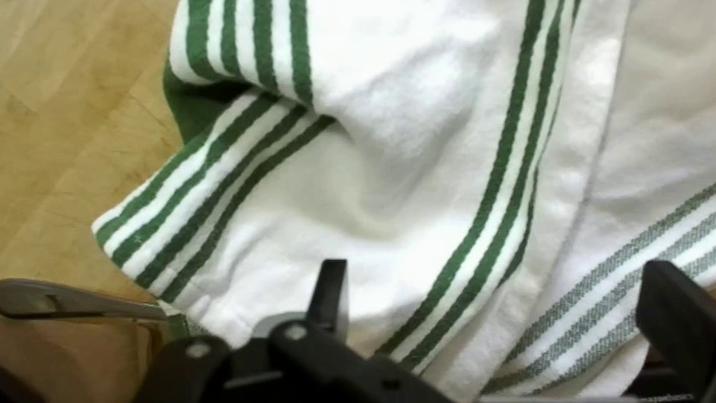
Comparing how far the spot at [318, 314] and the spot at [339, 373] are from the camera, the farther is the spot at [318, 314].
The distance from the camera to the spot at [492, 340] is 22.5 centimetres.
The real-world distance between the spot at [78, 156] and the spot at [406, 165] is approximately 15.8 centimetres.
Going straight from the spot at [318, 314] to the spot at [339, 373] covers 3.1 centimetres.
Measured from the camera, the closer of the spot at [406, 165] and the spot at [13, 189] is the spot at [406, 165].
